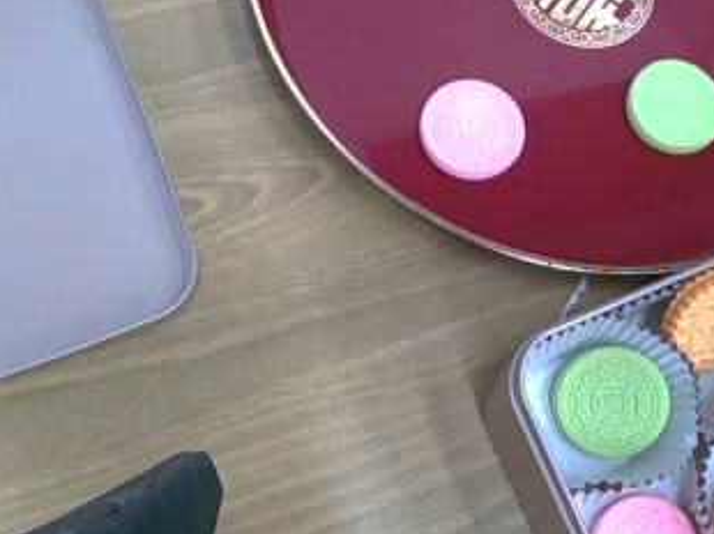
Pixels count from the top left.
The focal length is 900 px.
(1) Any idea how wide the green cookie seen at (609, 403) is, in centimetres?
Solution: 4.5 cm.
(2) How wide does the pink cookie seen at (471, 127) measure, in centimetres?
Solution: 4.4 cm.
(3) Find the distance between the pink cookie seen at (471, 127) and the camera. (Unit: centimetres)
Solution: 37.7 cm.
